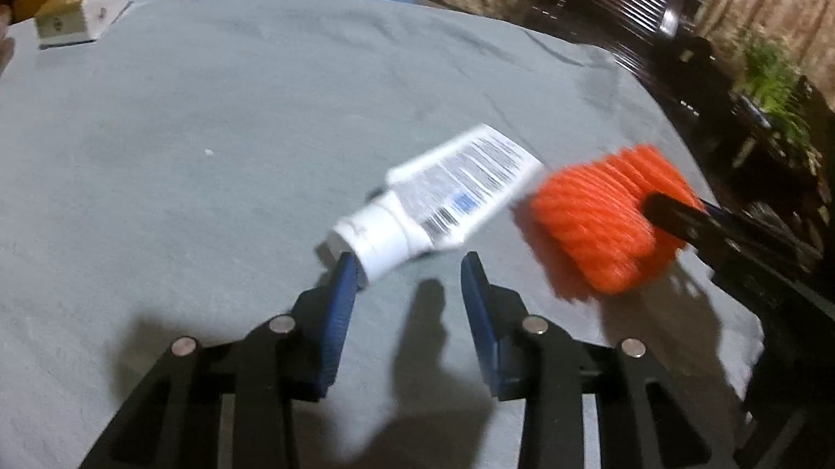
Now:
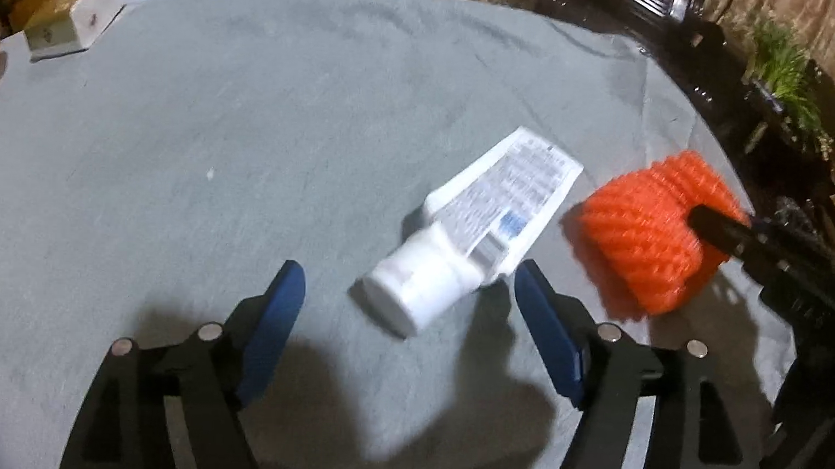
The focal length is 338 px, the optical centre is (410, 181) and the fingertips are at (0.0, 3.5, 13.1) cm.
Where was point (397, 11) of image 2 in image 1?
[383, 19]
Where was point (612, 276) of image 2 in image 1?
[561, 256]
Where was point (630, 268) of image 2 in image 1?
[579, 248]
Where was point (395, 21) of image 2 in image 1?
[380, 28]
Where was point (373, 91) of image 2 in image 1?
[355, 89]
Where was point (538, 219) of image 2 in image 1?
[491, 202]
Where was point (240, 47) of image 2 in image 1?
[237, 47]
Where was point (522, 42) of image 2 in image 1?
[498, 50]
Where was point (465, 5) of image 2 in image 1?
[448, 16]
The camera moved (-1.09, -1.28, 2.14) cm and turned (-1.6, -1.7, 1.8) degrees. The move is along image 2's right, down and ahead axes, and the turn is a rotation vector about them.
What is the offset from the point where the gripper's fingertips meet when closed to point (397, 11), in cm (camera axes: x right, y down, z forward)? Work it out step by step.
Match in image 1: (383, 19)
Lens distortion: too large to triangulate
Depth ≈ 24.7 cm
Right of the camera ≈ -1.1 cm
Down from the camera ≈ -13.6 cm
From the fingertips = (right, down, depth) - fingertips = (-1.1, -13.6, 24.7) - (0.0, 3.5, 13.1) = (-1.1, -17.1, 11.6) cm
Would the fingertips close on that exact spot? no
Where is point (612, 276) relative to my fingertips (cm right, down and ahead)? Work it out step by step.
Match in image 1: (561, 256)
Lens distortion: too large to triangulate
Depth ≈ 14.2 cm
Right of the camera ≈ 10.1 cm
Down from the camera ≈ 4.8 cm
From the fingertips = (right, down, depth) - fingertips = (10.1, 4.8, 14.2) - (0.0, 3.5, 13.1) = (10.1, 1.3, 1.1) cm
Would the fingertips close on that exact spot? no
